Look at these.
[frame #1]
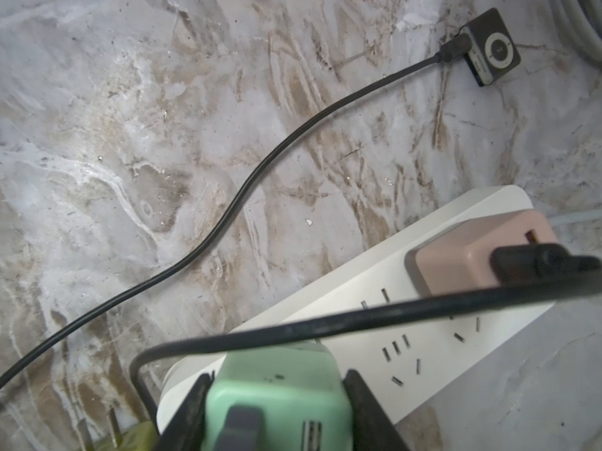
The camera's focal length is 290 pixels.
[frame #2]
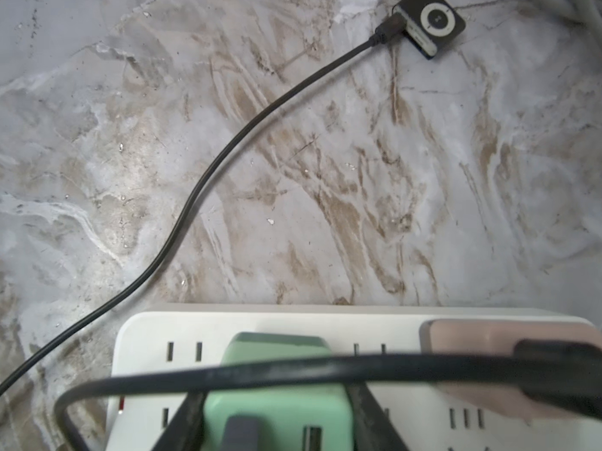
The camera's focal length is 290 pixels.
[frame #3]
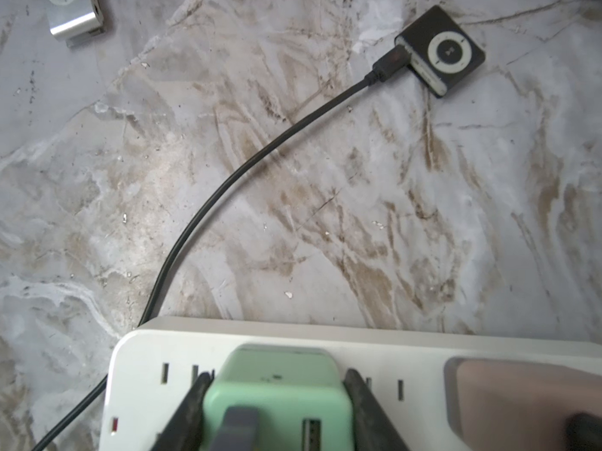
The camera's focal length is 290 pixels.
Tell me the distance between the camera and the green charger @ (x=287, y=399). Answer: 7.5cm.
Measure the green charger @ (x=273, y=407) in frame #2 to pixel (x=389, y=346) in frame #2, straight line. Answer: 7.2cm.
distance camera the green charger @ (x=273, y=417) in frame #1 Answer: 7.5cm.
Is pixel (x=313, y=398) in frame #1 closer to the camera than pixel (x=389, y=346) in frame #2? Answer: Yes.
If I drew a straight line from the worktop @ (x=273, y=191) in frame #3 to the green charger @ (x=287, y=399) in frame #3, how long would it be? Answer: 10.3cm.
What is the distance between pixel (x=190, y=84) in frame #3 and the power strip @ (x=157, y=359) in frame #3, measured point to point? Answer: 14.0cm.
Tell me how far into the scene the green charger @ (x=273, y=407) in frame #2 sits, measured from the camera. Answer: 6.9cm.
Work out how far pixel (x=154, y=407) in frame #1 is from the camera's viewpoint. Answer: 14.6cm.
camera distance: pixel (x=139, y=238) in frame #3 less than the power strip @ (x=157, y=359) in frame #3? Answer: No.
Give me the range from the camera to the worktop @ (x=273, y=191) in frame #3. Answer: 15.9cm.
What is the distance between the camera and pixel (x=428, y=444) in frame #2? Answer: 12.3cm.
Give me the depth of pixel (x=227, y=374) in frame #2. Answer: 7.5cm.
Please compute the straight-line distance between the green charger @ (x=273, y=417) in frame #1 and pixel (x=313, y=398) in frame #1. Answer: 1.1cm.
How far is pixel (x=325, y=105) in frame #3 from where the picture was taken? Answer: 16.3cm.
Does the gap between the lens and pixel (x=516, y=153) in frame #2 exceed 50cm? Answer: No.
